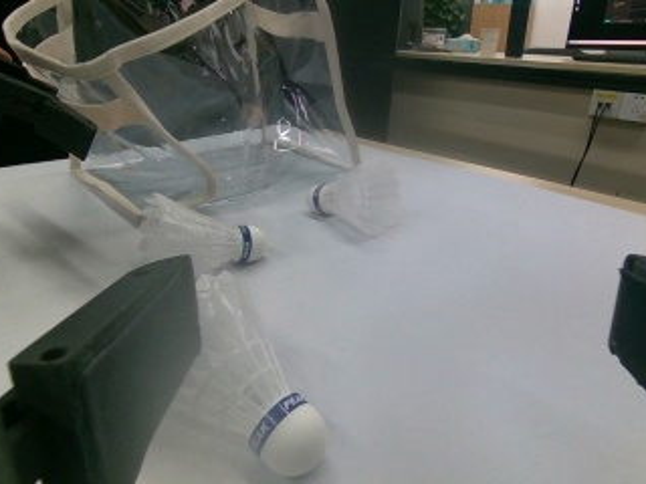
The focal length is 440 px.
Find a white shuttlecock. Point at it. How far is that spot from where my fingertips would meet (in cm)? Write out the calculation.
Where the fingertips would meet: at (399, 266), depth: about 11.2 cm
White shuttlecock: at (178, 232), depth: about 25.6 cm
Forward = object depth - fingertip depth = 25.6 - 11.2 = 14.4 cm
Right of the fingertips: about -11.8 cm
Down from the fingertips: about -1.1 cm
Total distance = sqrt(forward^2 + right^2 + down^2) = sqrt(14.4^2 + (-11.8)^2 + (-1.1)^2) = 18.6 cm
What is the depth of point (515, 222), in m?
0.381
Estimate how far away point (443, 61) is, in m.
1.643
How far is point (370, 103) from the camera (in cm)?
121.7
